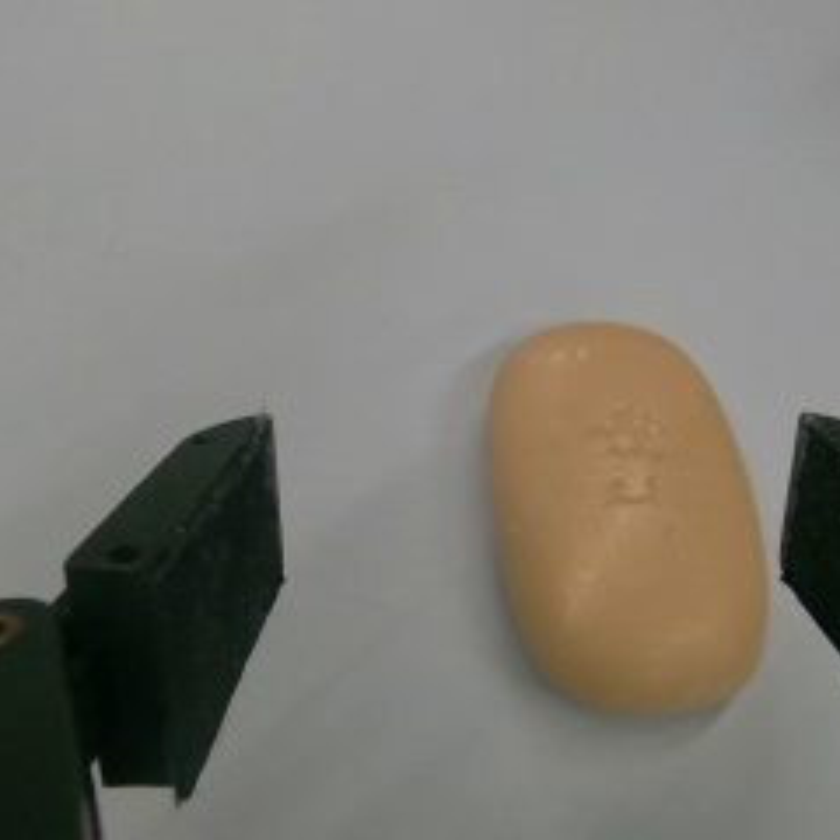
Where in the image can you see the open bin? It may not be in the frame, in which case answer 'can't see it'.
can't see it
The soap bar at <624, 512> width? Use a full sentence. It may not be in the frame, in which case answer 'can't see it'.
The real width of the soap bar at <624, 512> is roughly 2.2 in.
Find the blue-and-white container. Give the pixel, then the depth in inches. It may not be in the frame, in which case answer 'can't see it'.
can't see it
